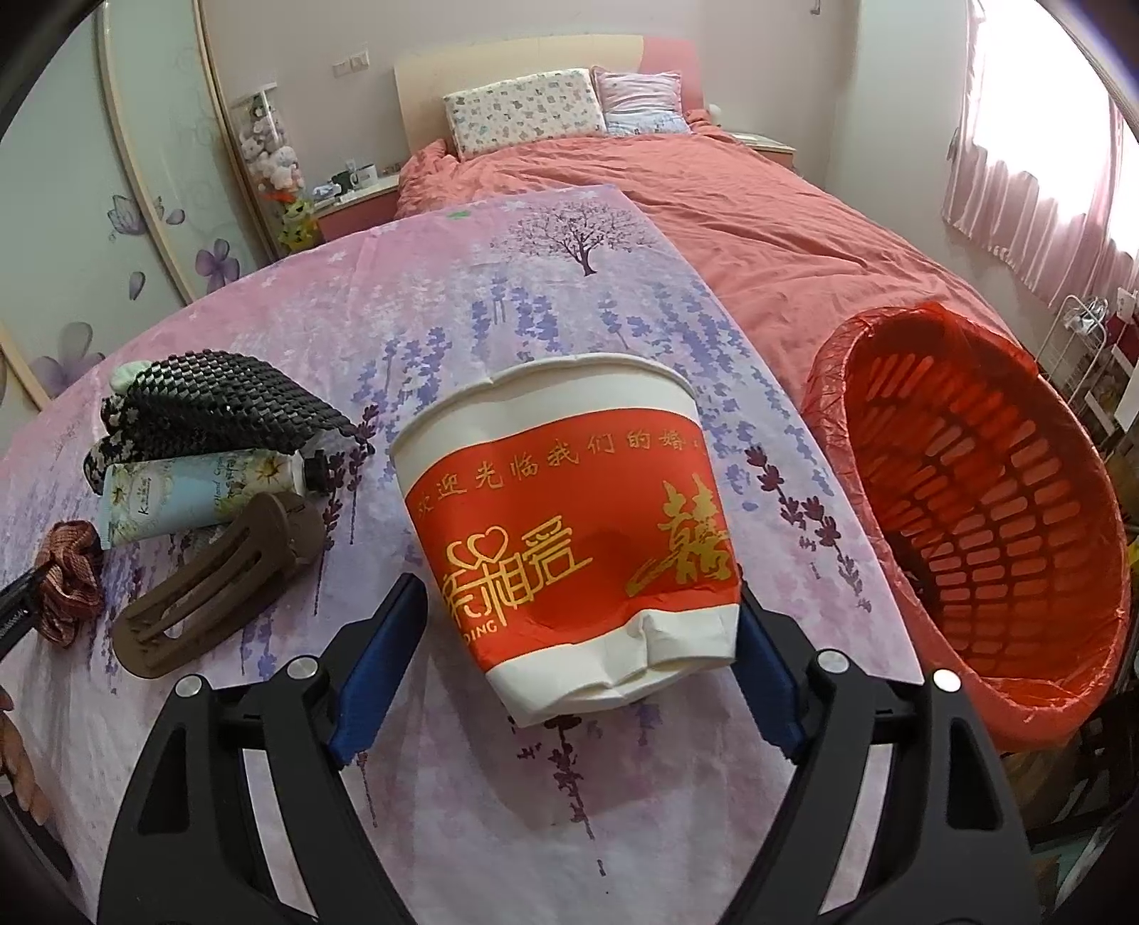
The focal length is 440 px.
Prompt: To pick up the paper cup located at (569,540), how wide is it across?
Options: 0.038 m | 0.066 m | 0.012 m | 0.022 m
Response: 0.066 m

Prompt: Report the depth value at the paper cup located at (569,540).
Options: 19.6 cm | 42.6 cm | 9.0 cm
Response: 9.0 cm

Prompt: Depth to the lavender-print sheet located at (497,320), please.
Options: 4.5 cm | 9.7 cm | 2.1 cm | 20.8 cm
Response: 20.8 cm

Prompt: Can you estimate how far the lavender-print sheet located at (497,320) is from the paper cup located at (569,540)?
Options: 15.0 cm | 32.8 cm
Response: 15.0 cm

